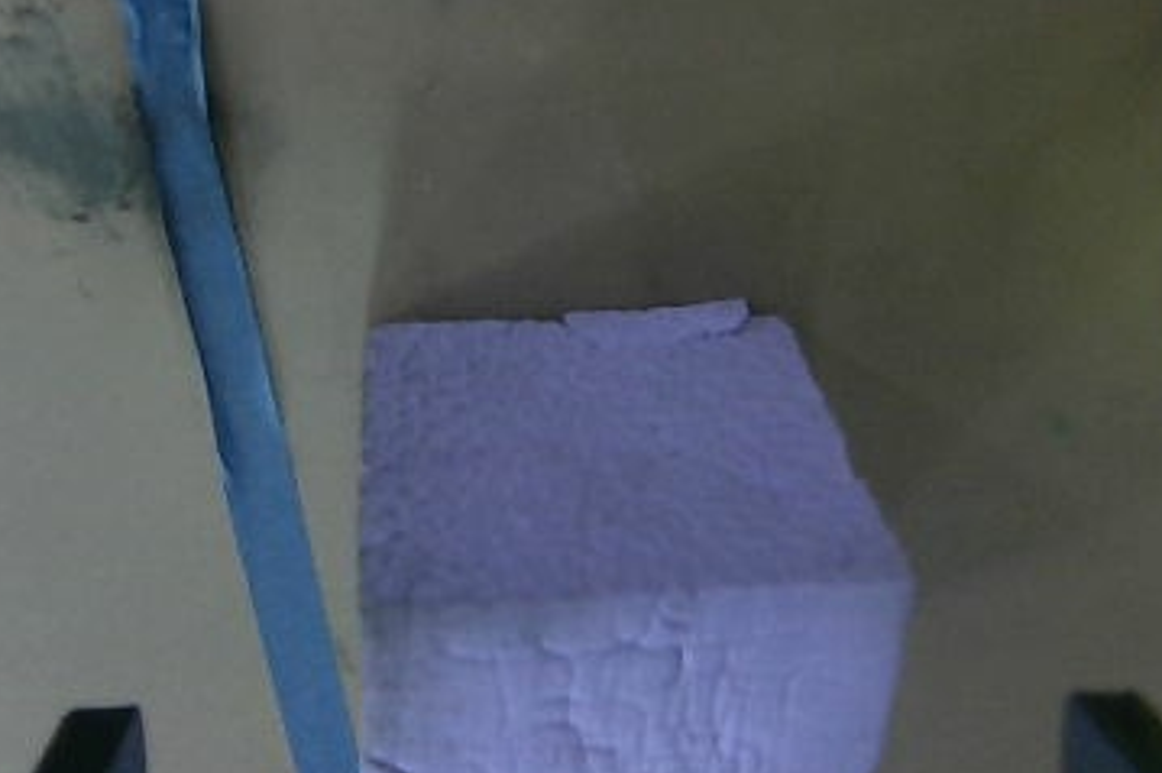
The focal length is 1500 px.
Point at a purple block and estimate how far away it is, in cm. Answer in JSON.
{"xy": [613, 661], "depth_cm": 15.3}
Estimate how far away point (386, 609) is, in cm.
15.1
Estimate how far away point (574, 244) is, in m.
0.20
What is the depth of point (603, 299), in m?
0.20
